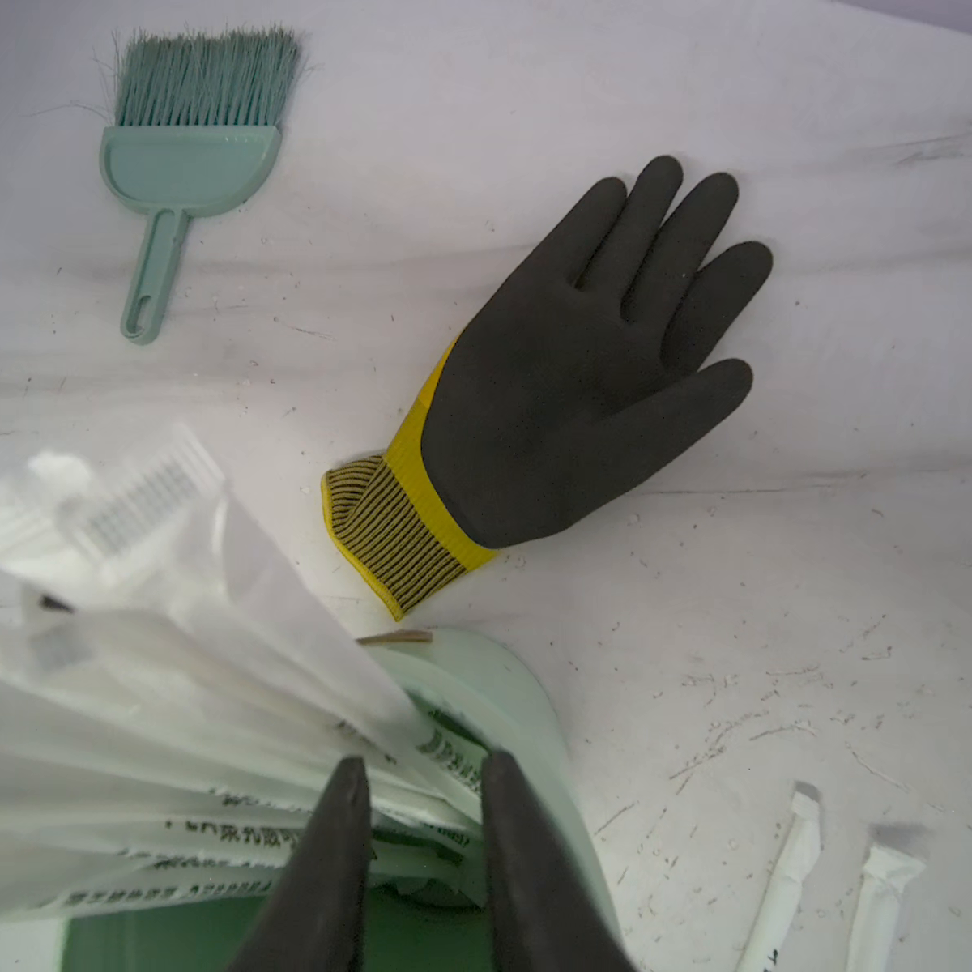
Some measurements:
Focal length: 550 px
left or right for the green hand brush at (189, 147)
Left.

How far to go forward till I'm level with the green hand brush at (189, 147) in cm?
31.7 centimetres.

In the image, to point at the green hand brush at (189, 147), up or down for the end effector?
Up.

